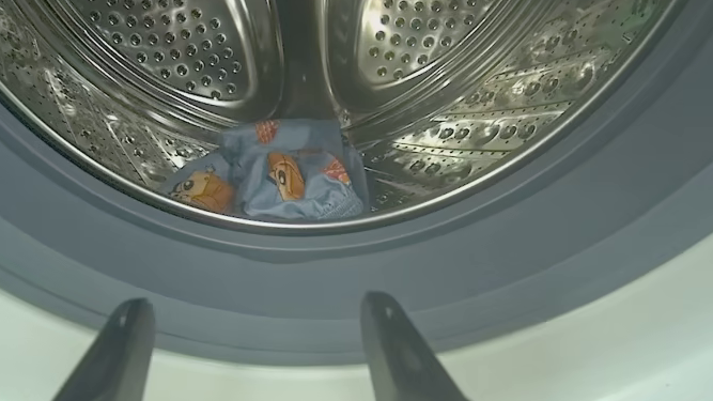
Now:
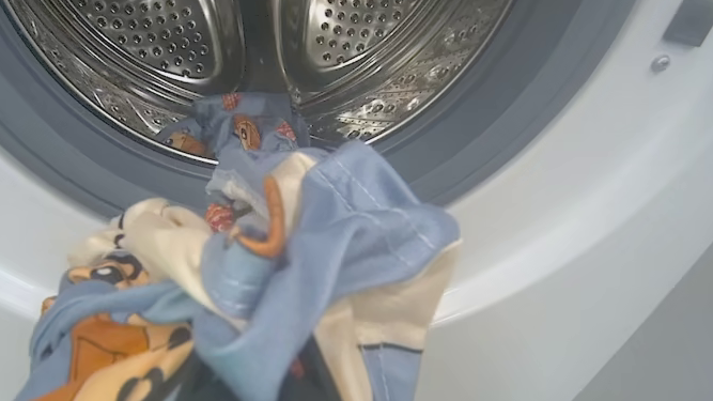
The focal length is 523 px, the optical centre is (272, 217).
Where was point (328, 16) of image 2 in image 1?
[384, 23]
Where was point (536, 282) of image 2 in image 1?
out of view
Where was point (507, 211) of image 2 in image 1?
[683, 306]
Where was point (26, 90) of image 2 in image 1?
out of view
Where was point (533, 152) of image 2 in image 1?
out of view
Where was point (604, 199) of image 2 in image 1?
out of view
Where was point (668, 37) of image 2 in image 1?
out of view
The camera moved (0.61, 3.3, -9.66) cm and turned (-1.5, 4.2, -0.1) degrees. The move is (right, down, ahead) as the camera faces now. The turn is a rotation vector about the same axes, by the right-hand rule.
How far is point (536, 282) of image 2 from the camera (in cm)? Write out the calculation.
Same point in image 1: out of view, so can't triangulate
Depth by eye ≈ 32.4 cm
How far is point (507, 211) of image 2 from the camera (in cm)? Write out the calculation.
Same point in image 1: (683, 306)
Lens distortion: too large to triangulate
Depth by eye ≈ 30.8 cm
